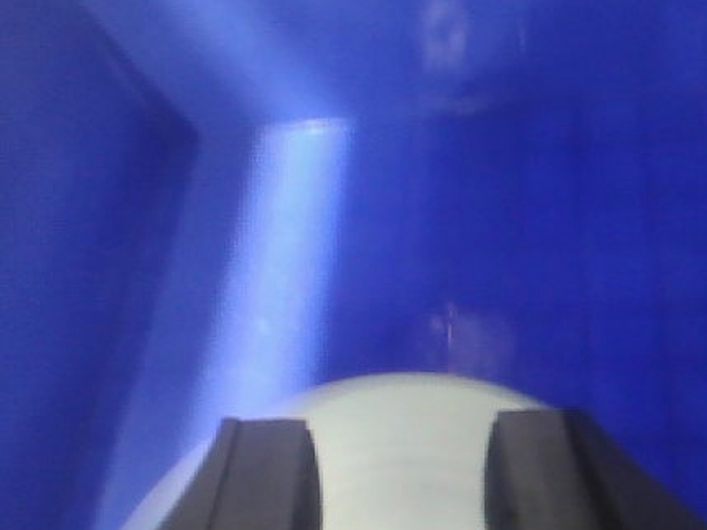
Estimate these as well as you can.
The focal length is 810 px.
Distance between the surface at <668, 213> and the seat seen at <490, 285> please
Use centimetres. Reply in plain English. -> I can't tell, because I don't see any seat.
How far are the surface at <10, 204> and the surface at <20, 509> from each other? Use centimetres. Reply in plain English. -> It's about 13.8 cm.
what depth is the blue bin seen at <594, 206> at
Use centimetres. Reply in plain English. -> Somewhere near 41.6 cm.
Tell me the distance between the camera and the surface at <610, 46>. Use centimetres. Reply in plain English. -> Close to 41.0 cm.
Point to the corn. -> I don't see any corn in this image.
